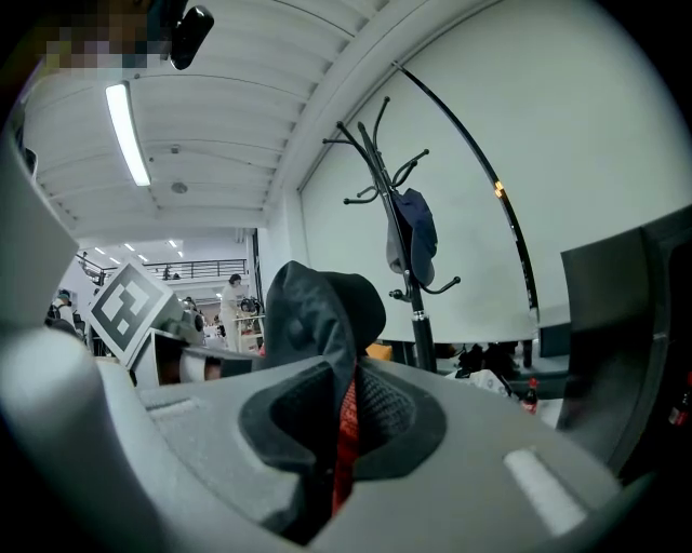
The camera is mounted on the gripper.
The spot at (308, 139) is at a depth of 1.33 meters.
Taking depth into account, the spot at (248, 210) and the spot at (396, 358) are 3.14 meters apart.
In this image, the depth of the spot at (228, 272) is roughly 6.40 meters.
In the real scene, the spot at (473, 144) and the spot at (228, 272) are separated by 8.33 meters, point to point.
The spot at (242, 145) sits 1.38 meters from the camera.
